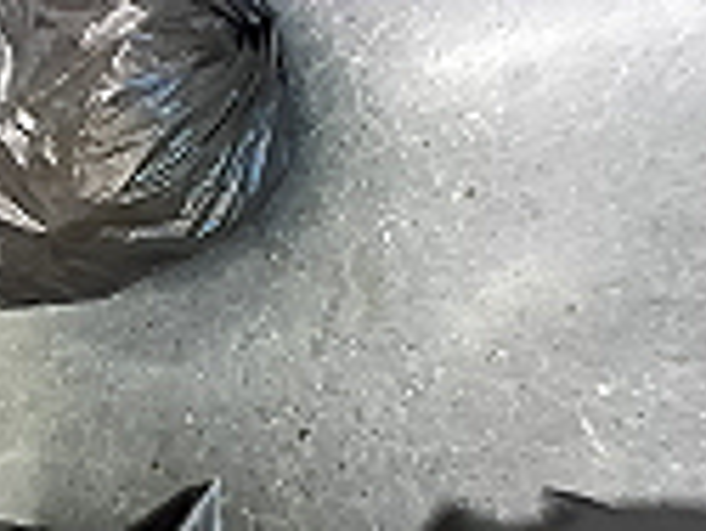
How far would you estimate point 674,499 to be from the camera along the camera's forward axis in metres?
0.303

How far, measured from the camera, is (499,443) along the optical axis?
0.350 meters

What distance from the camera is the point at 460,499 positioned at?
0.363 m

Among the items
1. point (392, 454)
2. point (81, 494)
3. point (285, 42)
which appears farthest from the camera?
point (81, 494)

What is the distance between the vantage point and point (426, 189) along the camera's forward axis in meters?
0.372

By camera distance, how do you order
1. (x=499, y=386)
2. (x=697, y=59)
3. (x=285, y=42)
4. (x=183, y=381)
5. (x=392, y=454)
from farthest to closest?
1. (x=183, y=381)
2. (x=285, y=42)
3. (x=392, y=454)
4. (x=499, y=386)
5. (x=697, y=59)

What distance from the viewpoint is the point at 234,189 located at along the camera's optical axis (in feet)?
1.159

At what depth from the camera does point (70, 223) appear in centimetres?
32.4

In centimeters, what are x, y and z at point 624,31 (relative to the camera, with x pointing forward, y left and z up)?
(31.4, -15.8, 13.8)

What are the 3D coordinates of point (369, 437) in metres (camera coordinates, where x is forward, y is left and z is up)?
(0.397, -0.012, -0.133)

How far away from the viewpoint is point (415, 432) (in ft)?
1.243

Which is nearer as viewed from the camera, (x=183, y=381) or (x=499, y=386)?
(x=499, y=386)

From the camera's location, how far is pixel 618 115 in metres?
0.316

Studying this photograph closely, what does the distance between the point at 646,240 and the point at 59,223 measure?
36.4 cm

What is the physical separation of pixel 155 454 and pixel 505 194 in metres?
0.429

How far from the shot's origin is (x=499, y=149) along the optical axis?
13.71 inches

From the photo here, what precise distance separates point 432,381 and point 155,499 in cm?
34.6

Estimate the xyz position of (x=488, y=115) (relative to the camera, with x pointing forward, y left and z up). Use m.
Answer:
(0.352, -0.090, 0.101)

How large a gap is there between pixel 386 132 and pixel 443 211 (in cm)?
7.5

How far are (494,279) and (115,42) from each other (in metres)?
0.284

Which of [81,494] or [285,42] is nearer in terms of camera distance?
[285,42]

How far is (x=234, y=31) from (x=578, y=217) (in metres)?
0.249

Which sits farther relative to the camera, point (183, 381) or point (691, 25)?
point (183, 381)
